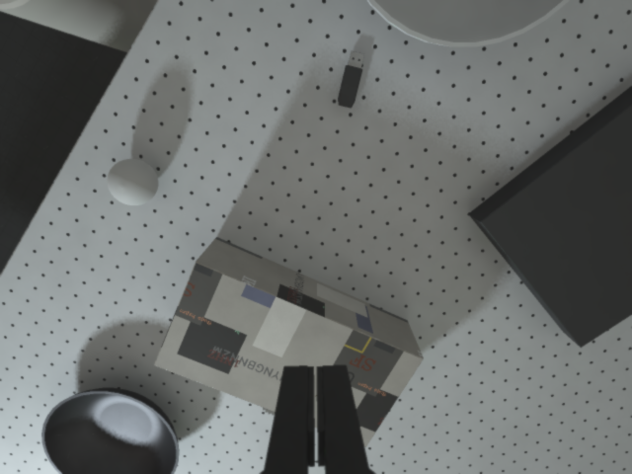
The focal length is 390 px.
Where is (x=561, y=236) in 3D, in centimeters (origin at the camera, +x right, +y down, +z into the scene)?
(22.7, 0.0, 35.7)

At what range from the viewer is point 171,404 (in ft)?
1.500

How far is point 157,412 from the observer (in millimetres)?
415

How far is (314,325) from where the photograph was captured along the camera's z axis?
34.3 centimetres

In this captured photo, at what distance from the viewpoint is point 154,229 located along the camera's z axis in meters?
0.392

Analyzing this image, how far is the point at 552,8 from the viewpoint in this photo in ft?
0.871

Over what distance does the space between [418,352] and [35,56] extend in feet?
3.646

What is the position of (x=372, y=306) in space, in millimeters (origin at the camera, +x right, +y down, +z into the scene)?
(60, 74, 410)

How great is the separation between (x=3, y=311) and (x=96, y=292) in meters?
0.109

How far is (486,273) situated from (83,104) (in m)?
1.019

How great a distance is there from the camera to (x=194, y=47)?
0.341 meters

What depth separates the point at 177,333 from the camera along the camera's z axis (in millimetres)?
347

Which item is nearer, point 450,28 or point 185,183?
point 450,28

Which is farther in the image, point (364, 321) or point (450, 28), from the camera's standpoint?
point (364, 321)

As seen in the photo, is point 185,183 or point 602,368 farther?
point 602,368

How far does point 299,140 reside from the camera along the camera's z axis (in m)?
0.364

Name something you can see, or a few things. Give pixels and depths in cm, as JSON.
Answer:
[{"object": "box", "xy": [279, 326], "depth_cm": 34.4}, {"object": "plug", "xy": [351, 80], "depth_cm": 34.0}, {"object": "ball", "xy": [132, 182], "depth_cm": 33.6}, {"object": "bowl", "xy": [110, 434], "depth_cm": 46.7}]

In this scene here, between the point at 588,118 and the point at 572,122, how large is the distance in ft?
0.047
